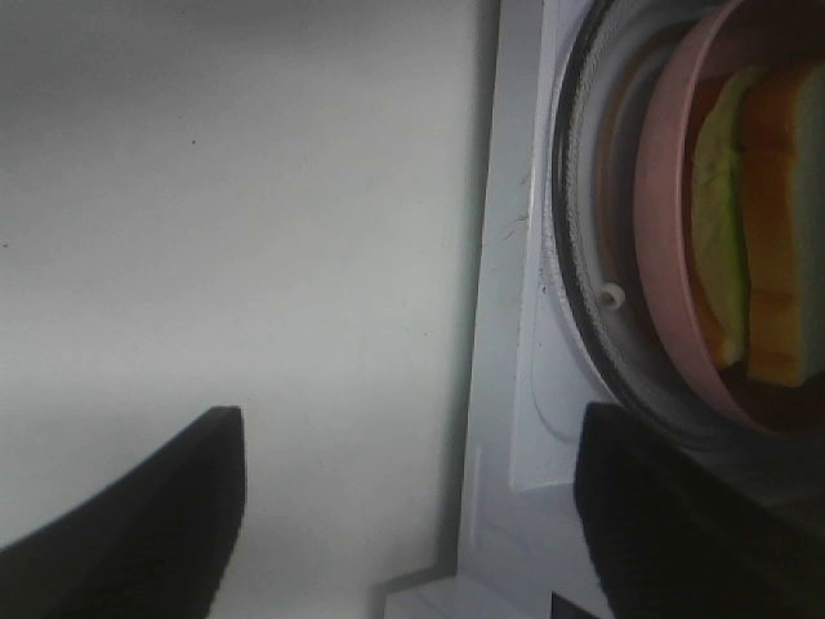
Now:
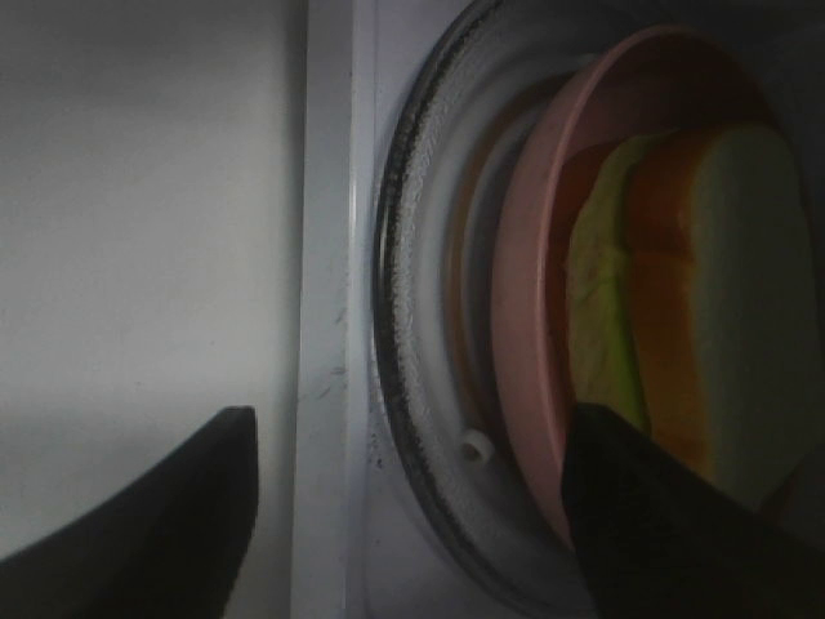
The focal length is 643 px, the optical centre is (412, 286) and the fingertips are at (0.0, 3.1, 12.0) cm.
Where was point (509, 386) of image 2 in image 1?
[647, 240]
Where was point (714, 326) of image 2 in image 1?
[808, 208]
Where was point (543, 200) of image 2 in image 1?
[684, 97]
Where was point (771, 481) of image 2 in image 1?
out of view
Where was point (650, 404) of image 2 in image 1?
[751, 268]
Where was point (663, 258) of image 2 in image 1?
[772, 152]
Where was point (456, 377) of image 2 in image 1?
[600, 244]
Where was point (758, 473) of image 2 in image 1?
out of view
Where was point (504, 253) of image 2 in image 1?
[650, 137]
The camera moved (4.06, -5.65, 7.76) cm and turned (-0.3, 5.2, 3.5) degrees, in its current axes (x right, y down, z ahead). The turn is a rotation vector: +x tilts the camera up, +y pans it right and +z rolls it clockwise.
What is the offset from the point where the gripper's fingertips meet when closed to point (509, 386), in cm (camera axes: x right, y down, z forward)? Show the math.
In image 1: (647, 240)
Lens distortion: small
Corrected for the turn = (647, 240) rotated by (0.3, -5.2, -3.5) degrees = (580, 226)
Disparity in y = 226 - 386 = -160 px
Pixels from centre = 226 - 286 = -60 px
Depth = (focal length * move down - pixels from centre * move ahead) / disparity = (643 * (-5.65) - (-60) * 7.76) / (-160) = (-3632.95 - (-465.6)) / (-160) = -3167.35 / (-160) = 19.8 cm
Right of the camera = (x - centre x) * depth / focal length = (509 - 412) * 19.8 / 643 = 3.0 cm
Down from the camera = (y - centre y) * depth / focal length = (386 - 286) * 19.8 / 643 = 3.1 cm
Offset = (right, down, depth) - fingertips = (3.0, 3.1, 19.8) - (0.0, 3.1, 12.0) = (3.0, 0.0, 7.8) cm
Would the fingertips close on that exact spot? no
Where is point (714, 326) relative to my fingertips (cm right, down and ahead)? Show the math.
In image 1: (808, 208)
Lens distortion: small
Corrected for the turn = (808, 208) rotated by (0.3, -5.2, -3.5) degrees = (727, 187)
Disparity in y = 187 - 326 = -139 px
Pixels from centre = 187 - 286 = -99 px
Depth = (focal length * move down - pixels from centre * move ahead) / disparity = (643 * (-5.65) - (-99) * 7.76) / (-139) = (-3632.95 - (-768.24)) / (-139) = -2864.71 / (-139) = 20.6 cm
Right of the camera = (x - centre x) * depth / focal length = (714 - 412) * 20.6 / 643 = 9.7 cm
Down from the camera = (y - centre y) * depth / focal length = (326 - 286) * 20.6 / 643 = 1.3 cm
Offset = (right, down, depth) - fingertips = (9.7, 1.3, 20.6) - (0.0, 3.1, 12.0) = (9.7, -1.8, 8.6) cm
Would the fingertips close on that exact spot? no
